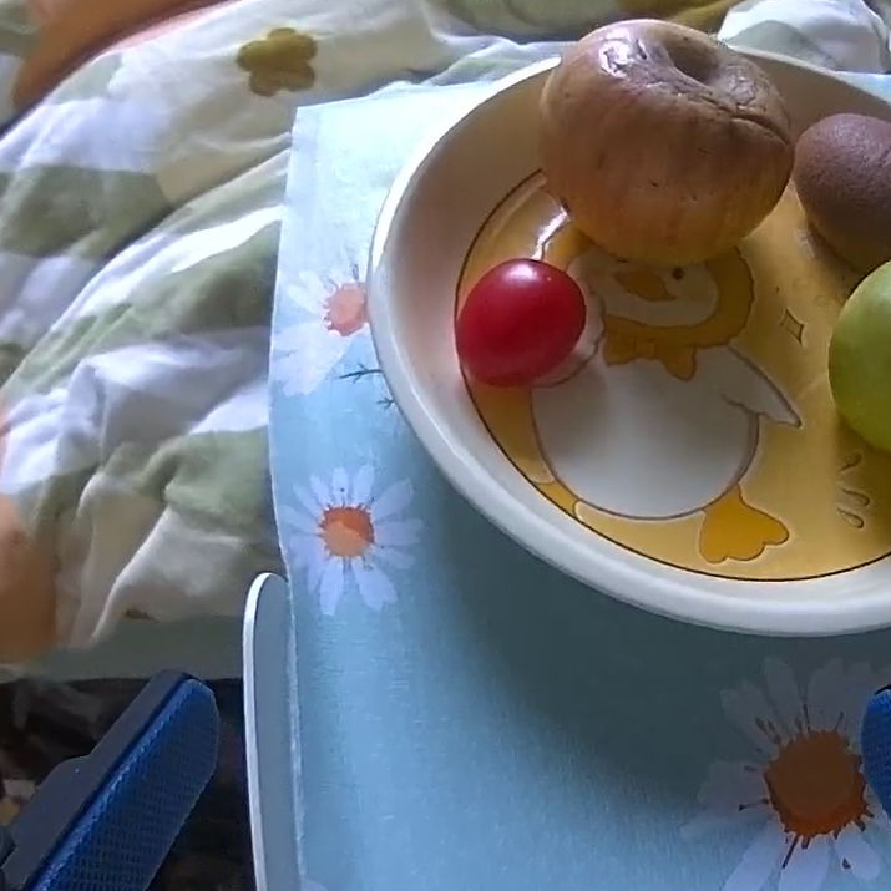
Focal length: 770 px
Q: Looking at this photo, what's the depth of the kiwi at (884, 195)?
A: 19.8 cm
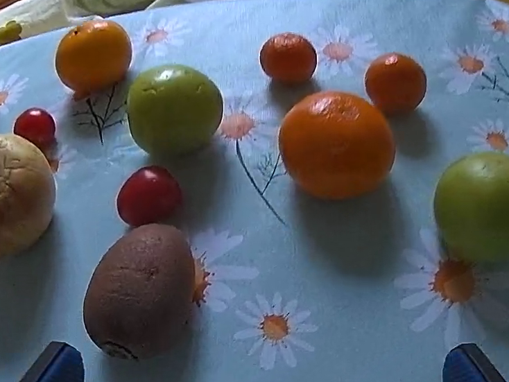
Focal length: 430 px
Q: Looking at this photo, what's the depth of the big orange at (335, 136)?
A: 19.1 cm
